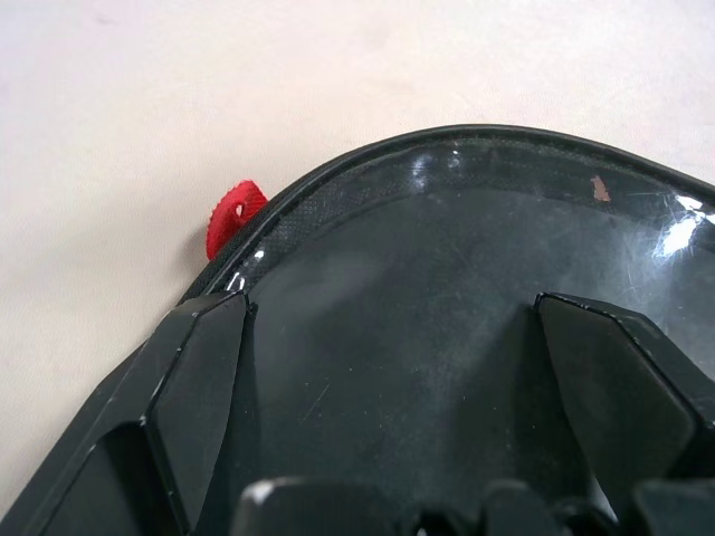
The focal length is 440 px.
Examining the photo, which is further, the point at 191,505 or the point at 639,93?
the point at 639,93

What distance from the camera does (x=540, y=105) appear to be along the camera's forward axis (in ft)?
0.531

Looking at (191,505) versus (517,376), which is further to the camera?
(517,376)

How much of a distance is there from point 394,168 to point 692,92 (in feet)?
0.435

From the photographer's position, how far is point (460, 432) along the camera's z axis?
0.303ft

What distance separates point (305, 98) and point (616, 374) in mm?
130

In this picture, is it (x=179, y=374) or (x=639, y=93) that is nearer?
(x=179, y=374)

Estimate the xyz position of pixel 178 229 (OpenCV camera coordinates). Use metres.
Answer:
(-0.051, -0.012, 0.127)

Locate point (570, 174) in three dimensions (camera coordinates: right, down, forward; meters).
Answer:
(0.060, -0.027, 0.125)

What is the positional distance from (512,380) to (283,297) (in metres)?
0.055

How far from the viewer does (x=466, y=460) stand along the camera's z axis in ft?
0.297

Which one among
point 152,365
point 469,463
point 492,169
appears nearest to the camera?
point 152,365

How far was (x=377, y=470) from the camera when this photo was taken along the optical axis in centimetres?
9.0

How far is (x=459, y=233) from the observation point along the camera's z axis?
0.117 meters

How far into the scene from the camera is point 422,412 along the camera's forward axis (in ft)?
0.308

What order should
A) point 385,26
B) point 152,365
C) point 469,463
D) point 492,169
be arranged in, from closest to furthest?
point 152,365, point 469,463, point 492,169, point 385,26

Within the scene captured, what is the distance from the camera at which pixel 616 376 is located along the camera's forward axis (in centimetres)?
7.2

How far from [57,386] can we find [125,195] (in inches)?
2.28

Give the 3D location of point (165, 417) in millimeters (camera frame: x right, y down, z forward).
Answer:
(-27, 21, 62)

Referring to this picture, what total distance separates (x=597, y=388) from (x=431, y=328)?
0.120 ft

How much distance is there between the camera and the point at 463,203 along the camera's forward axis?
0.120m

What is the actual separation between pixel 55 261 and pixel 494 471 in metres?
0.120

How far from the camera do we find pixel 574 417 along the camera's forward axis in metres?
0.085
